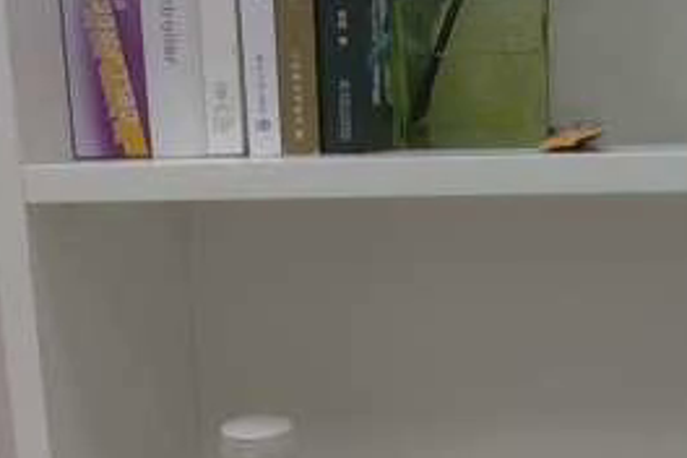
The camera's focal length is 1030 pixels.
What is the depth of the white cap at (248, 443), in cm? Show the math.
Actual size ≈ 3.8 cm
Edges: (222, 443), (295, 443)
Size in pixels = 295 − 222 = 73 px
Distance = focal length × actual size / size in pixels = 1030 × 3.8 / 73 = 53.6 cm
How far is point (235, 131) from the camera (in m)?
0.530
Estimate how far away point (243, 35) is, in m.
0.520
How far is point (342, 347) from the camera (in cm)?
74.0
